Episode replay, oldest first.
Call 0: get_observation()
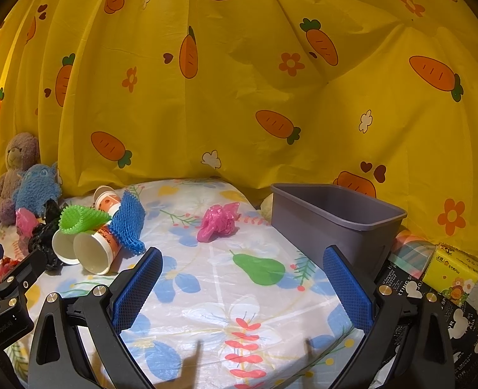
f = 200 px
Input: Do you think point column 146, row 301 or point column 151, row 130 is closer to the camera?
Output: Point column 146, row 301
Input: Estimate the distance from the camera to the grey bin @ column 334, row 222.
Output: ~236 mm
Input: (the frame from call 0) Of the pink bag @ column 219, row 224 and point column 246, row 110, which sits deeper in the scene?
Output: Point column 246, row 110
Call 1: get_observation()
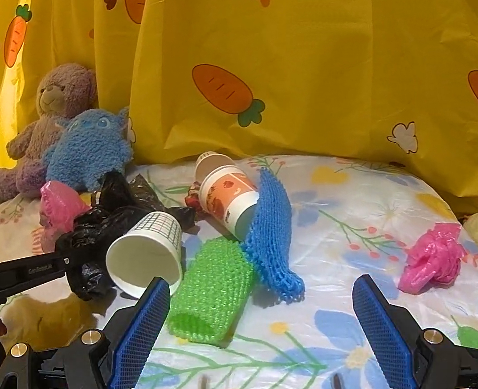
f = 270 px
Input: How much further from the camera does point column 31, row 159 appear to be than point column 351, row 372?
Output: ~399 mm
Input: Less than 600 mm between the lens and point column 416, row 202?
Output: Yes
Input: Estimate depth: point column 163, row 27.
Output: ~392 mm
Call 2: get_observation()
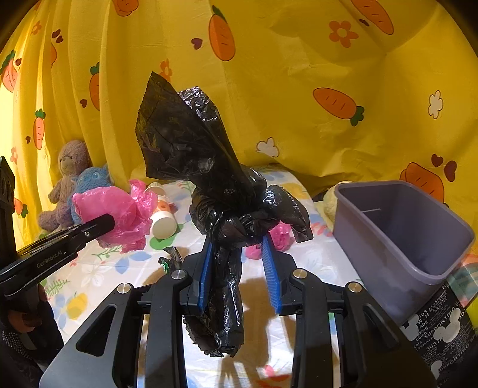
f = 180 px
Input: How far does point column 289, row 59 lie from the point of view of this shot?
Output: ~392 mm
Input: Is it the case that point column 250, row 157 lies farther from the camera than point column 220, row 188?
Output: Yes
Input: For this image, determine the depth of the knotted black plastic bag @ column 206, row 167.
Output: ~93 mm
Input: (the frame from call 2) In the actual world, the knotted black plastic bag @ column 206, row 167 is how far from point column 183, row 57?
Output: ~421 mm
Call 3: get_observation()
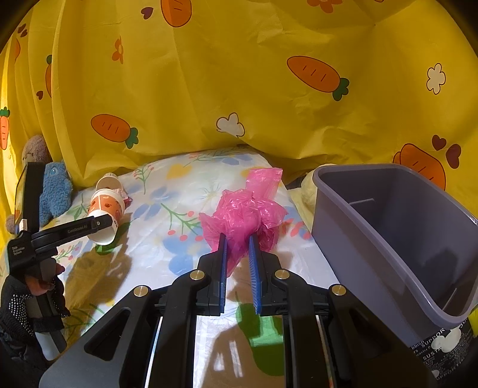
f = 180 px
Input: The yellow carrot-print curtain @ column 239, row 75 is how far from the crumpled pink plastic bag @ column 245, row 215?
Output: ~350 mm
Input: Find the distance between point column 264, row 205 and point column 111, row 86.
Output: ~513 mm
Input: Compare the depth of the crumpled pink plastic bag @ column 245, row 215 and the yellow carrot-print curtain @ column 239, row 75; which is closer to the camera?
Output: The crumpled pink plastic bag
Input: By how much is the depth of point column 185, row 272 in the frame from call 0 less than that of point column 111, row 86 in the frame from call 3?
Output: 86 mm
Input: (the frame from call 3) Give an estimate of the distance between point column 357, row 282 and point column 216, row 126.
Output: ~356 mm
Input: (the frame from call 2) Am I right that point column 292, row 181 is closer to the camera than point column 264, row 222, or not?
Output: No
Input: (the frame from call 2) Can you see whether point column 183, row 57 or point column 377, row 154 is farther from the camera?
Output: Point column 377, row 154
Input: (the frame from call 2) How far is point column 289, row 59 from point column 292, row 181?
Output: ~347 mm
